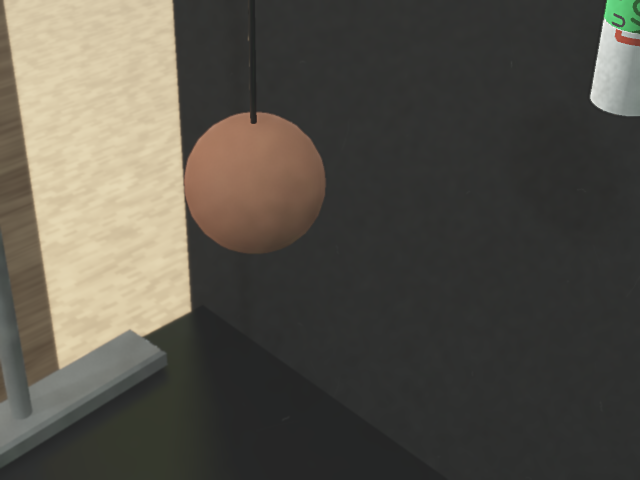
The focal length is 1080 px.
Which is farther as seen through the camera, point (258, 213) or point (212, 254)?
point (212, 254)

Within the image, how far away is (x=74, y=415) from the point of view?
536 millimetres

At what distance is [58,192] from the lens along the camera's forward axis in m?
1.92

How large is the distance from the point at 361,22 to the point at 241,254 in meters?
0.17

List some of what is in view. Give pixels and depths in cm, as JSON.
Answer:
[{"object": "ball", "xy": [254, 183], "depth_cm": 30.6}]

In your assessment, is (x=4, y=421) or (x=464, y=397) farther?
(x=4, y=421)

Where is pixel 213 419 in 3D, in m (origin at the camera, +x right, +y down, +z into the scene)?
(-0.054, 0.091, 0.545)

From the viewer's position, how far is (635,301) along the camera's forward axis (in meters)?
0.39

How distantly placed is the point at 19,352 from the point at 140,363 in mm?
74

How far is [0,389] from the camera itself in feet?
2.77

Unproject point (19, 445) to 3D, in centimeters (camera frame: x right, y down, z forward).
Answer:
(-14.4, 9.8, 51.5)

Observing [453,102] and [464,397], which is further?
[464,397]

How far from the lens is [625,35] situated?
0.706 ft

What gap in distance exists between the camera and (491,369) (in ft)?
1.51

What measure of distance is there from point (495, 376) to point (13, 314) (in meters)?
0.22

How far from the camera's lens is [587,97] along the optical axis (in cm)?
37.1

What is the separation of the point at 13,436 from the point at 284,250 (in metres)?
0.16

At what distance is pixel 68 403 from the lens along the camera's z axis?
1.755 ft
